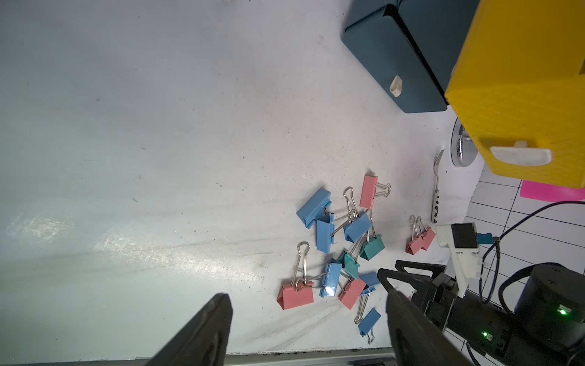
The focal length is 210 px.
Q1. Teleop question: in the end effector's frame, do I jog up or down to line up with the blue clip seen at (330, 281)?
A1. down

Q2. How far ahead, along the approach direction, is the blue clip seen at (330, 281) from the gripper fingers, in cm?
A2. 15.7

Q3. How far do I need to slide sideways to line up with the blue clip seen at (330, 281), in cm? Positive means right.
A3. +4.3

